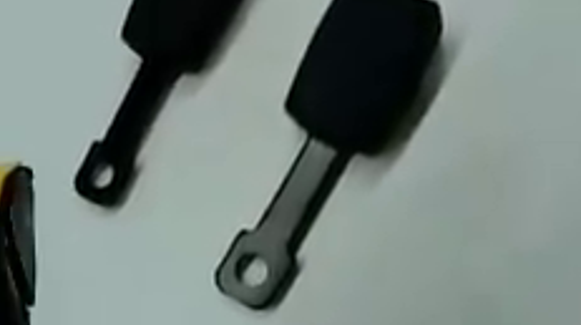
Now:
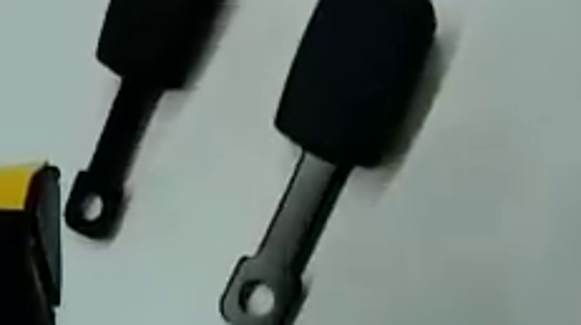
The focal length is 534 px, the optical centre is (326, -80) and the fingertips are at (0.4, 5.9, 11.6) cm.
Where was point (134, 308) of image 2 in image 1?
[132, 275]
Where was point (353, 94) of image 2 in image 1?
[359, 85]
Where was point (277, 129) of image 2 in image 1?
[287, 113]
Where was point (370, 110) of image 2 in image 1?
[375, 101]
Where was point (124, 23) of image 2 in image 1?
[150, 9]
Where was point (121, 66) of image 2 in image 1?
[143, 48]
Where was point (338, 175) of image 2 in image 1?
[339, 160]
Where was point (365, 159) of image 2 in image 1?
[367, 147]
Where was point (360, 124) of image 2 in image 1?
[365, 114]
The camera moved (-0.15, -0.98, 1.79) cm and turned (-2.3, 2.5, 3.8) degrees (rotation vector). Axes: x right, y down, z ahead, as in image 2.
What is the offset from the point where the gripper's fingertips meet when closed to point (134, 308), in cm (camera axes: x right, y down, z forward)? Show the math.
Same point in image 1: (132, 275)
Lens distortion: too large to triangulate
Depth by eye ≈ 17.6 cm
Right of the camera ≈ -8.3 cm
Down from the camera ≈ 16.8 cm
From the fingertips = (right, down, depth) − fingertips = (-8.3, 16.8, 17.6) − (0.4, 5.9, 11.6) = (-8.7, 10.9, 6.0) cm
Between the fingers? no
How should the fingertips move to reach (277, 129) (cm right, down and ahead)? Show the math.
Same point in image 1: (287, 113)
Lens distortion: too large to triangulate
Depth by eye ≈ 20.7 cm
Right of the camera ≈ -2.0 cm
Down from the camera ≈ 8.6 cm
From the fingertips = (right, down, depth) − fingertips = (-2.0, 8.6, 20.7) − (0.4, 5.9, 11.6) = (-2.4, 2.7, 9.1) cm
Between the fingers? no
